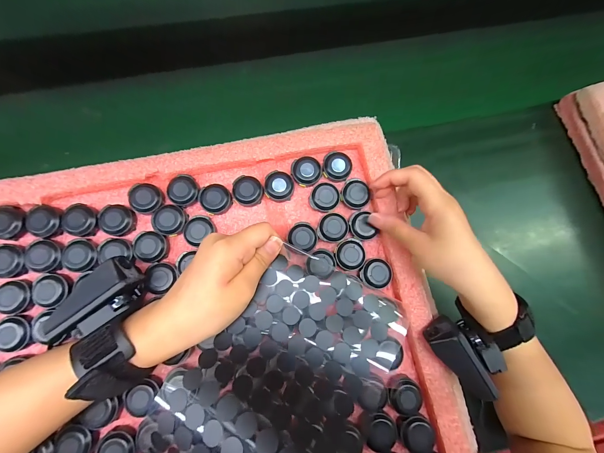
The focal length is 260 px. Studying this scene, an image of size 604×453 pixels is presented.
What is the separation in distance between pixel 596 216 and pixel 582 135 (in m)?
0.114

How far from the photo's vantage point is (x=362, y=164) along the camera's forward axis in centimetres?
27.8

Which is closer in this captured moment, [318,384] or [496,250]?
[318,384]

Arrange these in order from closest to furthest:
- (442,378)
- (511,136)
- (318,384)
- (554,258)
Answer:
(318,384) < (442,378) < (554,258) < (511,136)

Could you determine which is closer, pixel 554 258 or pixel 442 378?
pixel 442 378

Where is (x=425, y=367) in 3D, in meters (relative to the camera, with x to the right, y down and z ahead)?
(0.110, 0.125, 0.235)

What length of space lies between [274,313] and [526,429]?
267 millimetres

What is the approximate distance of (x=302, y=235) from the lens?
0.251 meters

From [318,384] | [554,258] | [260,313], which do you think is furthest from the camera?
[554,258]

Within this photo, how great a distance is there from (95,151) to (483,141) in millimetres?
538

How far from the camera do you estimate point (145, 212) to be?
0.252m

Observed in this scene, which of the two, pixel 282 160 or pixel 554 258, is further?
pixel 554 258

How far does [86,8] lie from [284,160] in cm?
54.0

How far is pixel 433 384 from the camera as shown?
0.758 feet

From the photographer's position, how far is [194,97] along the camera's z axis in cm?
39.5

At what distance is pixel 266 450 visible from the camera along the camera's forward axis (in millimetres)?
155

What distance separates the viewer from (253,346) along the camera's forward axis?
19.8 cm

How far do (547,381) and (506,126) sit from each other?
331 millimetres

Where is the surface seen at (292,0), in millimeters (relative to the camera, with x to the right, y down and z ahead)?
(-17, -421, 488)

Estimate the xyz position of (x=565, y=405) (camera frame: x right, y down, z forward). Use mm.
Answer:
(234, 159, 233)

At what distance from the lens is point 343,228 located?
0.256 meters

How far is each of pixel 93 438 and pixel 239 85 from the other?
453 mm

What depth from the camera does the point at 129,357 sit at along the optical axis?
0.175 meters
